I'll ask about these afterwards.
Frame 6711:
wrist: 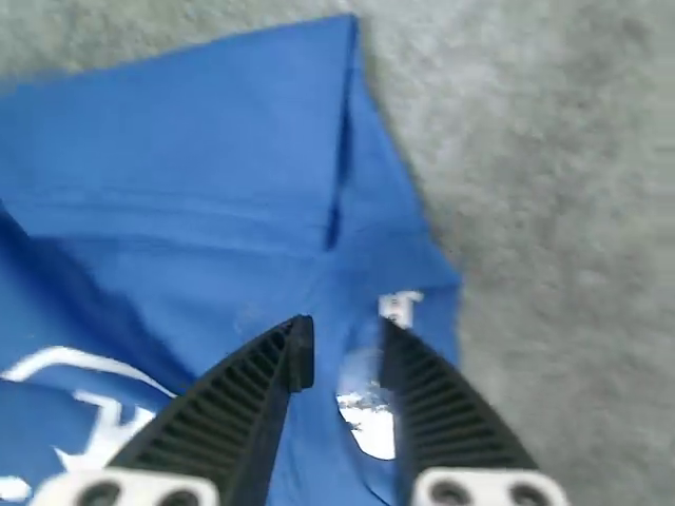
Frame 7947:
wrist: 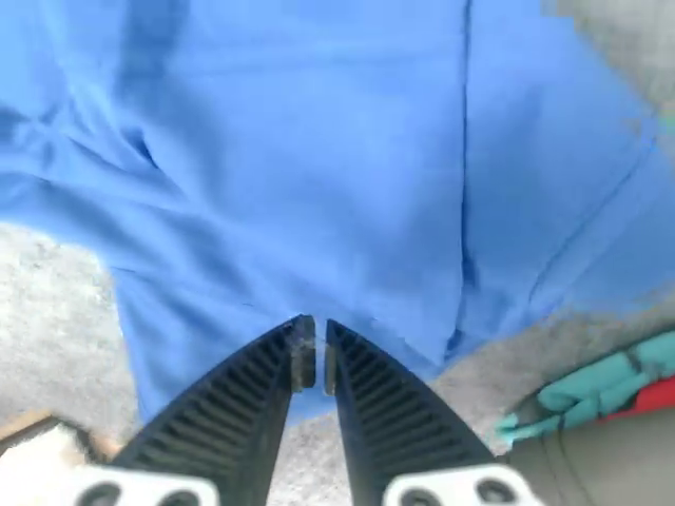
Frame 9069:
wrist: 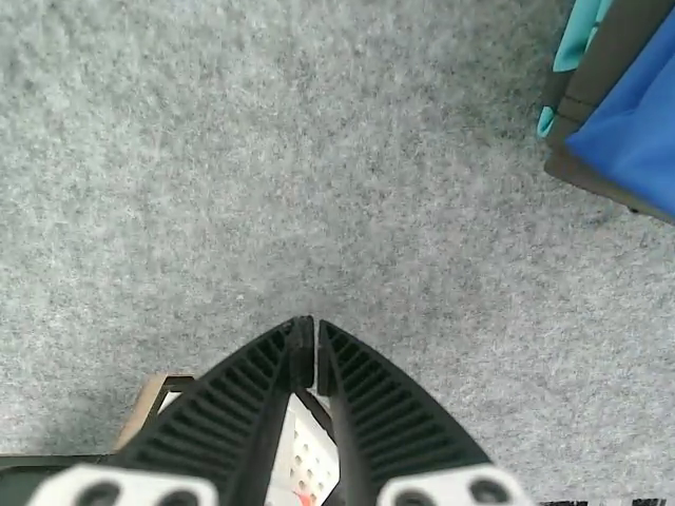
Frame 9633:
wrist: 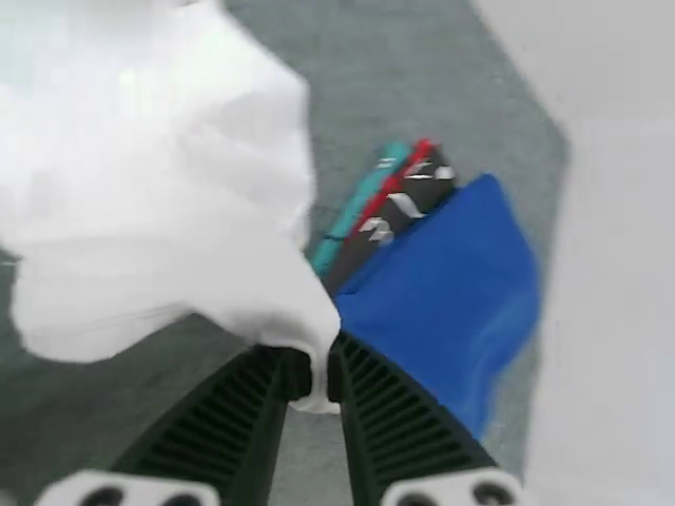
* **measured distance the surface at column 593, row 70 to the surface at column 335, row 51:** 34 cm
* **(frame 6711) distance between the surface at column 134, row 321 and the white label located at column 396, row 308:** 8 cm
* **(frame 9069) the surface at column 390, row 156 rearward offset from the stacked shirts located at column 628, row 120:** 6 cm
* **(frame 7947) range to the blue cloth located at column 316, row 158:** 15 cm
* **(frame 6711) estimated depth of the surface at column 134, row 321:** 15 cm
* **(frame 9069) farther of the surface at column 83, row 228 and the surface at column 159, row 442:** the surface at column 83, row 228
